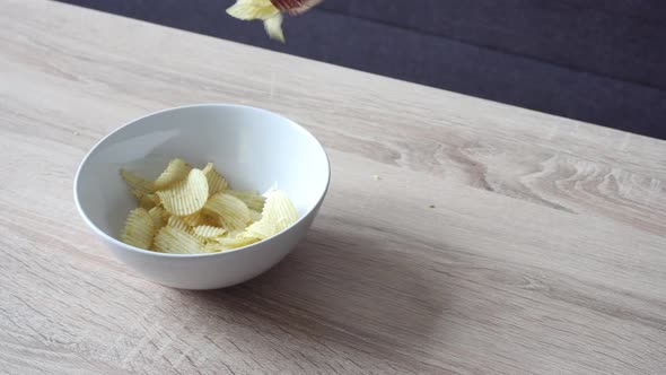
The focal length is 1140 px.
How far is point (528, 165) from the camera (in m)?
1.114
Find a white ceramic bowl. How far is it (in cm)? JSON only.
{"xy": [199, 145], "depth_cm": 106.2}
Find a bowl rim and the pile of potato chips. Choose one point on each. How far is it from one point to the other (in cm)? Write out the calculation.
Bowl rim: at (202, 254), depth ≈ 87.2 cm
Pile of potato chips: at (200, 211), depth ≈ 97.3 cm
Offset across the image ≈ 3.3 cm
Depth offset = 97.3 − 87.2 = 10.1 cm
Straight-line distance = √(offset across the image² + depth offset²) = √(3.3² + 10.1²) = 10.6 cm
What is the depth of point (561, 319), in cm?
93.3
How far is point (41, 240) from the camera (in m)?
0.998
